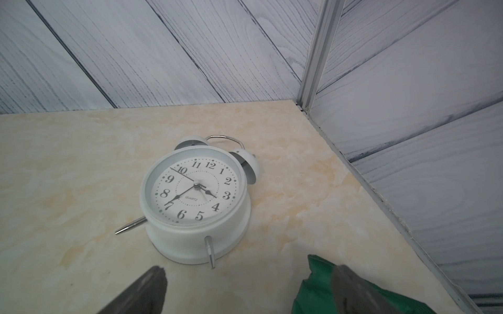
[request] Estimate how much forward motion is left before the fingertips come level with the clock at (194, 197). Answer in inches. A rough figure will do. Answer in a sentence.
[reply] The approach-axis offset between the TCP and the clock at (194, 197) is 3 in.
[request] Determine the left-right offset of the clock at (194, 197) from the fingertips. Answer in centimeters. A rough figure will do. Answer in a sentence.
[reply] The sideways correction needed to align the end effector with the clock at (194, 197) is 5 cm left.
